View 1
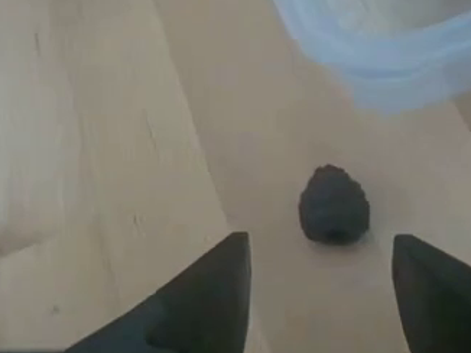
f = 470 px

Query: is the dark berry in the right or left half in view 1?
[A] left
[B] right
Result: B
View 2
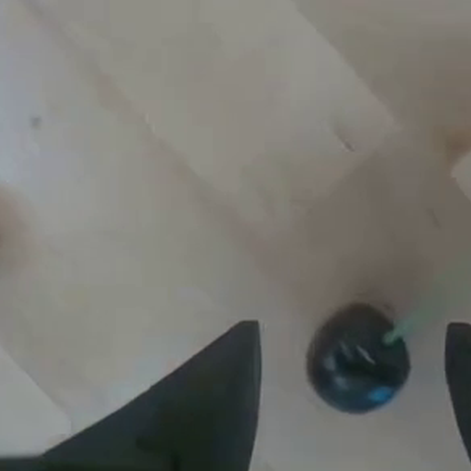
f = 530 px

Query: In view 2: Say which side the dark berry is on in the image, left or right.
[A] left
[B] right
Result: B
